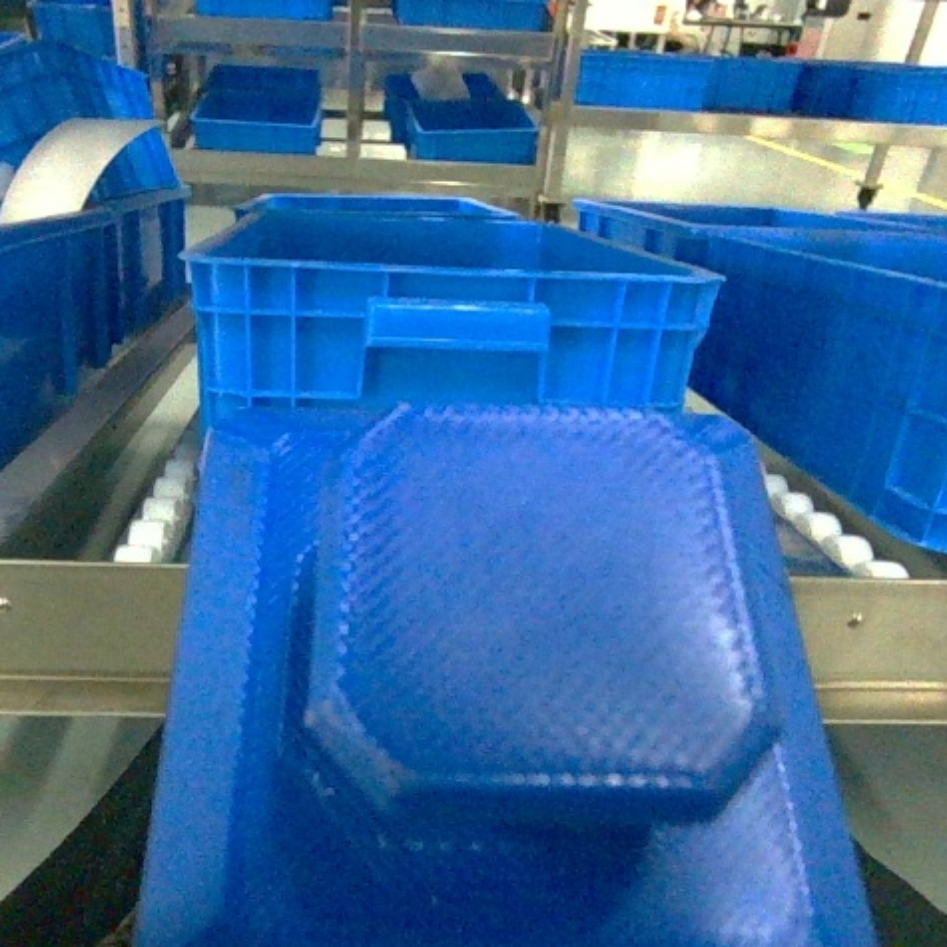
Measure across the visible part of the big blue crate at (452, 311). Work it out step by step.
Physical span: about 30.4 cm
Endpoints: (198, 319), (710, 303)
Span in the image = sqrt((710 - 198)^2 + (319 - 303)^2) = 512 px
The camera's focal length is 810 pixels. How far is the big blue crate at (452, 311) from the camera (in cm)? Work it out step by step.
Depth = focal length * physical span / span in the image = 810 * 30.4 / 512 = 48.1 cm
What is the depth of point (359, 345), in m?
0.475
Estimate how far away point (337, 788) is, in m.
0.067
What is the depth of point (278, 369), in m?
0.481
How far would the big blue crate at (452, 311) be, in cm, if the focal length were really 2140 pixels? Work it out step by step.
Depth = focal length * physical span / span in the image = 2140 * 30.4 / 512 = 127.1 cm
